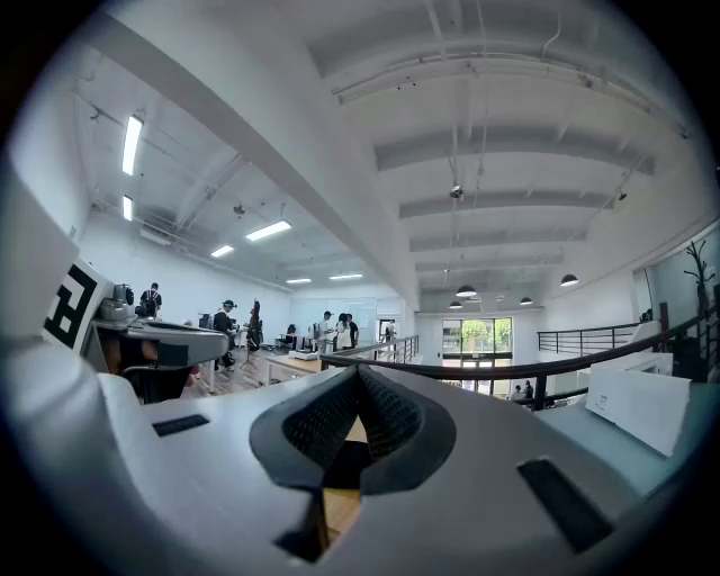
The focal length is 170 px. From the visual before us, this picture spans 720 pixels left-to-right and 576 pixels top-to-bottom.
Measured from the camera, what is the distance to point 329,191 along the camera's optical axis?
1302 mm

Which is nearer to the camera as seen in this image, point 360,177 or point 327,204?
point 327,204

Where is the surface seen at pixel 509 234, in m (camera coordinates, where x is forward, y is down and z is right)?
(3.609, -1.306, 4.015)

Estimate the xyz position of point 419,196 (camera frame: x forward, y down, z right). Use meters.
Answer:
(3.123, -1.760, 1.202)

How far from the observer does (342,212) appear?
59.18 inches

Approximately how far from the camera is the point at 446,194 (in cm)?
294.7

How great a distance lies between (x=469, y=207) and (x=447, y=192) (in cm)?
57.0

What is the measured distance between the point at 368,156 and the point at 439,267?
4498 millimetres

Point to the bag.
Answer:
(341, 464)

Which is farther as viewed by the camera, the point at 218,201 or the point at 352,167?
the point at 218,201

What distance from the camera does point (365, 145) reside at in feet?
6.546

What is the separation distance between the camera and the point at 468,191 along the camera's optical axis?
2.761 metres

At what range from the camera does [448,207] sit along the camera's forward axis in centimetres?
311.8

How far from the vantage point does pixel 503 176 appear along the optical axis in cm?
218.8

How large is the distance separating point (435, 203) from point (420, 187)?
59.8 centimetres

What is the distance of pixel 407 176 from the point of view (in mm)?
2646

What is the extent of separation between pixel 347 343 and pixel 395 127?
3.896 meters
